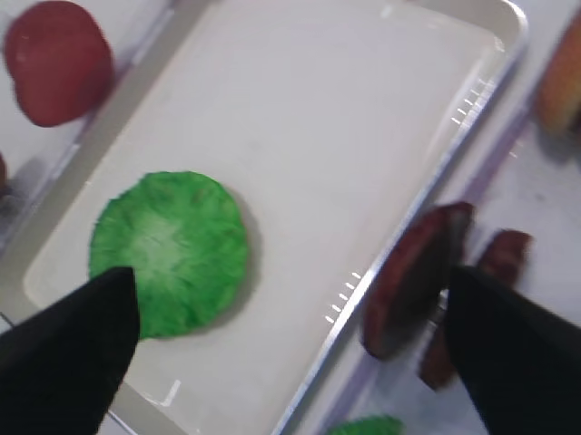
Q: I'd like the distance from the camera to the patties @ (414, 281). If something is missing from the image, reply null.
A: about 20.9 centimetres
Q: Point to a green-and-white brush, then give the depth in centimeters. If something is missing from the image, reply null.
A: null
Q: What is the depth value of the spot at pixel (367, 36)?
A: about 33.3 centimetres
